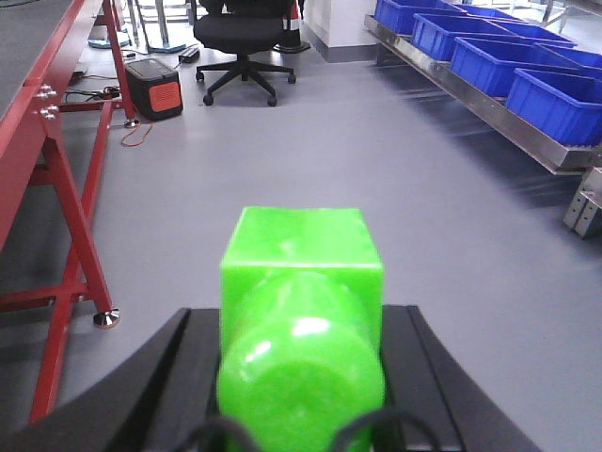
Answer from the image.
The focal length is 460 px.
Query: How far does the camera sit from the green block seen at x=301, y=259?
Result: About 3.7 inches.
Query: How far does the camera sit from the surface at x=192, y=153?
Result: About 90.4 inches.
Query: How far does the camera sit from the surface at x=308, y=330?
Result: About 3.2 inches.
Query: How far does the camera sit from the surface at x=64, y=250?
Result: About 67.9 inches.
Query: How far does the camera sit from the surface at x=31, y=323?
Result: About 57.1 inches.
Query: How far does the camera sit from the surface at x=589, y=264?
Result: About 67.5 inches.
